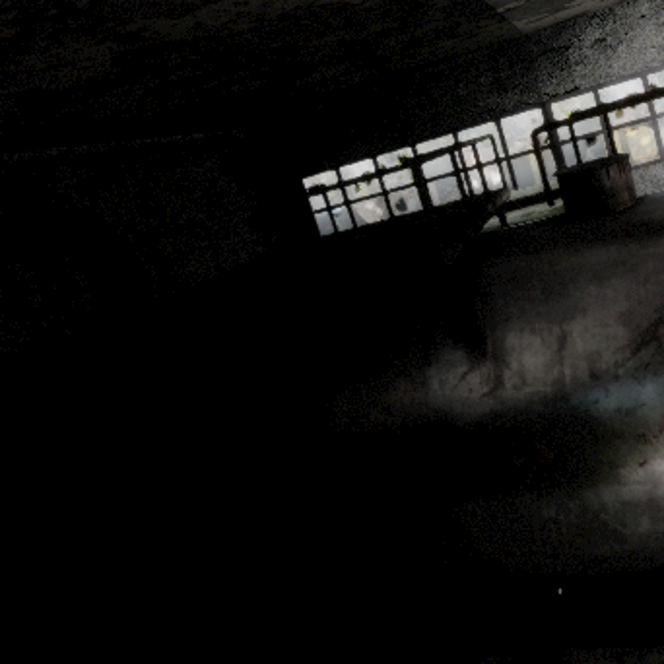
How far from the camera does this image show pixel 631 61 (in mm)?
14549

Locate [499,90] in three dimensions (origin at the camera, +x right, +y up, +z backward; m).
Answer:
(4.70, 6.78, -16.18)

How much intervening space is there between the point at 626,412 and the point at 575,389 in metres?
0.42

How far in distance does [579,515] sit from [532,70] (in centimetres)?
1410

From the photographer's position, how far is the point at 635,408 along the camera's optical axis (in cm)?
459

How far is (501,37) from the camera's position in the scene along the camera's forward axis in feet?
47.9

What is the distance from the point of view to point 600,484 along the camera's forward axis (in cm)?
485

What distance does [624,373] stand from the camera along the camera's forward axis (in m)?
4.63

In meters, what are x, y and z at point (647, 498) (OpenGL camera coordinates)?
(2.50, -1.30, -4.75)

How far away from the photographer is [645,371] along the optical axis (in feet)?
14.9

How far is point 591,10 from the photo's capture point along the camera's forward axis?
1404 centimetres

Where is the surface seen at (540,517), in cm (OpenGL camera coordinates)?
(177, -153, -520)

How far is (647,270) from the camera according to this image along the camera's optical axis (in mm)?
4727

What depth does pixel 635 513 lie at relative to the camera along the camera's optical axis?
4.85 metres
